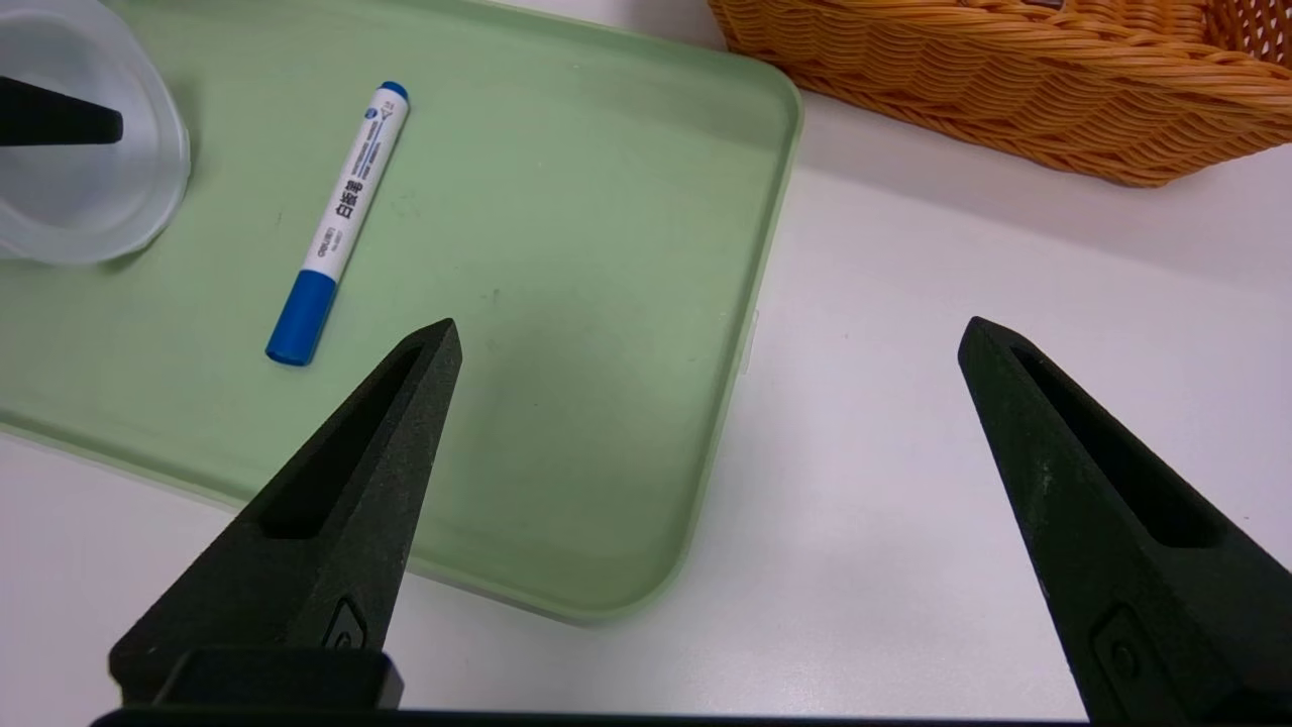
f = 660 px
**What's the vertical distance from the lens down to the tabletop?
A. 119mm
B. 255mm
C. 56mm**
B

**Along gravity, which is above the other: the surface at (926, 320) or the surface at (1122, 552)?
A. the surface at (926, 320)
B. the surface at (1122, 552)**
B

